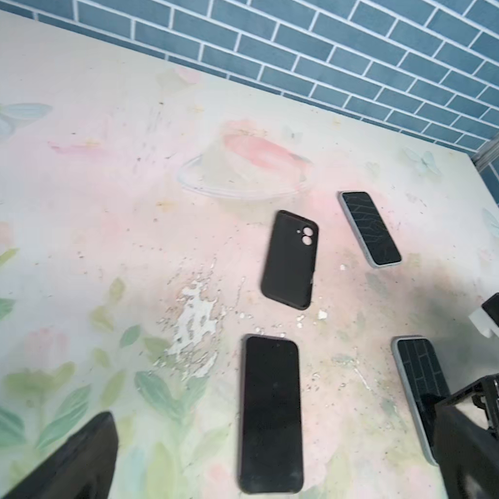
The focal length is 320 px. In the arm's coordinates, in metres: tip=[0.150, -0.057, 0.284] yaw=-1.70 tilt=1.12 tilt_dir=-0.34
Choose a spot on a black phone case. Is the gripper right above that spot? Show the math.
Black phone case: at (292, 258)
Spot straight below the gripper: (153, 466)
Gap right in the image ≈ 0.153 m
Gap up in the image ≈ 0.244 m
Image right, in the arm's axes = (cos(yaw), sin(yaw)) = (cos(-1.70), sin(-1.70)) = (-0.129, -0.992)
Image up, in the arm's axes = (-sin(yaw), cos(yaw)) = (0.992, -0.129)
Move = gap right × image right + gap up × image up = 0.153 × (-0.129, -0.992) + 0.244 × (0.992, -0.129) = (0.222, -0.183) m
New position = tip + move = (0.150, -0.057) + (0.222, -0.183) = (0.372, -0.240) m
Distance to move = √(0.222² + (-0.183)²) = 0.288 m
Lined up (within 0.02 m)? 0.288 ≥ 0.02, so no
